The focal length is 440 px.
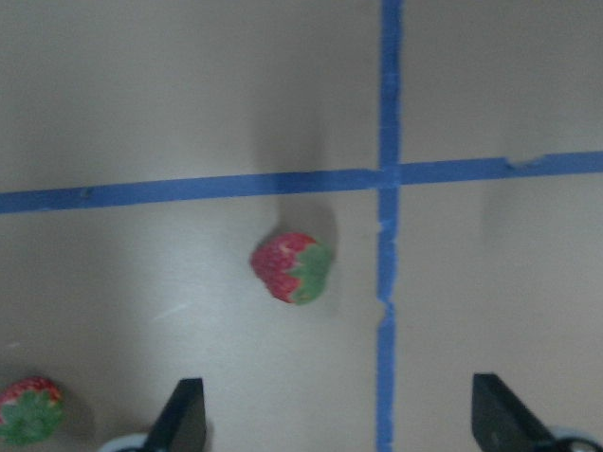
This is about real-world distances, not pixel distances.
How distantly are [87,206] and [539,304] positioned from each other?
0.737ft

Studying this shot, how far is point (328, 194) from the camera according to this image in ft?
0.671

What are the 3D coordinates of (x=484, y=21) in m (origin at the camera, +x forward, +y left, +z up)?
(0.186, -0.077, 0.087)

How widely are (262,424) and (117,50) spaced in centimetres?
19.6

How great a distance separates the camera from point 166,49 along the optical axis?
187 millimetres

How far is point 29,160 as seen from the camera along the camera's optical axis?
19.9 centimetres

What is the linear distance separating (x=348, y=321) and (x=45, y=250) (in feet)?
0.494

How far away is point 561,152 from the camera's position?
0.659 feet

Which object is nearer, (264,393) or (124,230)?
(124,230)

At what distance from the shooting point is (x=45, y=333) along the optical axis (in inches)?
8.71

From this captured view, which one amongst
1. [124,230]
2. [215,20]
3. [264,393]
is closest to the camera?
[215,20]

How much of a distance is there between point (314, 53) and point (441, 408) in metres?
0.191

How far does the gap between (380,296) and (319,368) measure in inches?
1.97

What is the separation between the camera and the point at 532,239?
21.1 cm

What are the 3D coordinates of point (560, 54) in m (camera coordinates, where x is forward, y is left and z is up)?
(0.190, -0.112, 0.074)

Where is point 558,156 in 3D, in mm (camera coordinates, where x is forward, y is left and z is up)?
(201, -118, 32)

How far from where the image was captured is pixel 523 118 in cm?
19.7

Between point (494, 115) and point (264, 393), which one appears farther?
point (264, 393)

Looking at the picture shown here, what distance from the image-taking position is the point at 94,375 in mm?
228

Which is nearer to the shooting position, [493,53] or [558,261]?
[493,53]

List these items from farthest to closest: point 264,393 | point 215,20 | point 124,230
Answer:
point 264,393 > point 124,230 > point 215,20

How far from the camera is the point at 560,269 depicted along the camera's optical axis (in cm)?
21.6

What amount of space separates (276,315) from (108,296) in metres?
0.083
